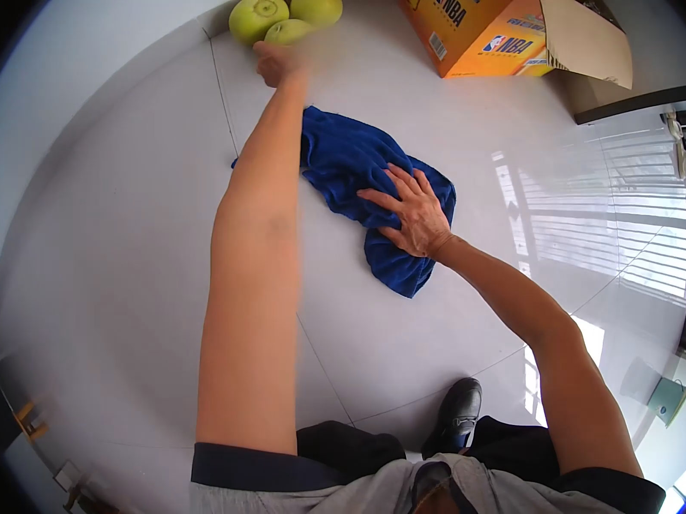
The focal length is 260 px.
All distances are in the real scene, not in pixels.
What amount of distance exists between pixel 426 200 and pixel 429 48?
280 millimetres

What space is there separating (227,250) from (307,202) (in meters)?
0.219

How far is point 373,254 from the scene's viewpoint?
0.381 metres

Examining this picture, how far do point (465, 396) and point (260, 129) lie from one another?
518mm

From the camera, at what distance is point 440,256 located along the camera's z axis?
338mm

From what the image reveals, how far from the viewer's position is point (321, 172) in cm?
35.2

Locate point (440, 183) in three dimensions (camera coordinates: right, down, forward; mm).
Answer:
(145, -111, 366)

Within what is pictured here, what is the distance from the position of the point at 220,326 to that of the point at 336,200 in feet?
0.856

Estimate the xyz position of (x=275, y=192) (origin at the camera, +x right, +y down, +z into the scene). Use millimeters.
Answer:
(-53, -50, 196)

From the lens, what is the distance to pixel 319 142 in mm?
344

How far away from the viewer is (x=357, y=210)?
1.175 ft

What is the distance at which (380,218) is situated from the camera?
0.341 m

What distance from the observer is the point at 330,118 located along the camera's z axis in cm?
34.6

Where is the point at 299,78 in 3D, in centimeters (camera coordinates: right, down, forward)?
(-5.2, -20.4, 24.7)

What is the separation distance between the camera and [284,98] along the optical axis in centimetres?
23.1

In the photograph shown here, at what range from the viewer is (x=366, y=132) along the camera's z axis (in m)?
0.356
